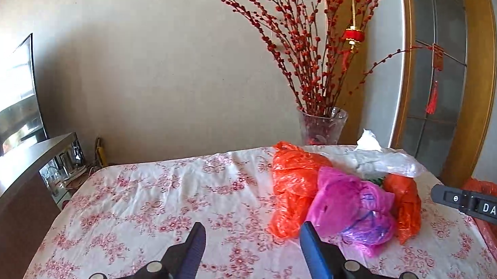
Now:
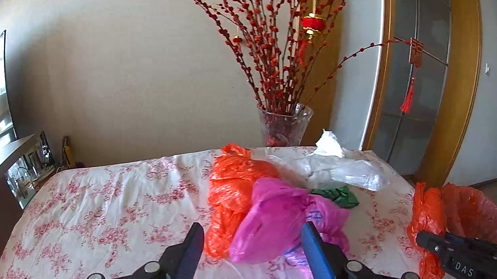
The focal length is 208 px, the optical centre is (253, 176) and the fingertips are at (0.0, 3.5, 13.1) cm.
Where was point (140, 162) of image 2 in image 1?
[193, 158]
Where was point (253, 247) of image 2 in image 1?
[324, 224]
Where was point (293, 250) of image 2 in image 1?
[351, 227]
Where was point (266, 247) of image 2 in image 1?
[332, 224]
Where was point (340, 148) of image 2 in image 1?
[378, 145]
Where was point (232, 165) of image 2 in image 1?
[294, 157]
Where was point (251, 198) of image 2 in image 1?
[317, 184]
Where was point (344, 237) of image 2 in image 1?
[391, 217]
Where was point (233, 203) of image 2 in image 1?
[299, 189]
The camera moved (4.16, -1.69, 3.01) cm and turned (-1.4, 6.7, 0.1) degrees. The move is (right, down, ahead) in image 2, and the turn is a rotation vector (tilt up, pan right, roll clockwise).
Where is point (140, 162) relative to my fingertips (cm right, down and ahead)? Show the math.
In image 1: (193, 158)
Lens distortion: too large to triangulate
Depth by eye ≈ 30.4 cm
Right of the camera ≈ -18.5 cm
Down from the camera ≈ -2.3 cm
From the fingertips = (right, down, depth) - fingertips = (-18.5, -2.3, 30.4) - (0.0, 3.5, 13.1) = (-18.5, -5.8, 17.3) cm
If I closed now, would that point be between the fingertips? no
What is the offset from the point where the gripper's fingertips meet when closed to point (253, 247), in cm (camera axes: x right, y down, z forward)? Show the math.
In image 1: (324, 224)
Lens distortion: too large to triangulate
Depth by eye ≈ 14.8 cm
Right of the camera ≈ 0.0 cm
Down from the camera ≈ 5.3 cm
From the fingertips = (right, down, depth) - fingertips = (0.0, 5.3, 14.8) - (0.0, 3.5, 13.1) = (0.0, 1.8, 1.7) cm
If I closed now, would that point be between the fingertips? no
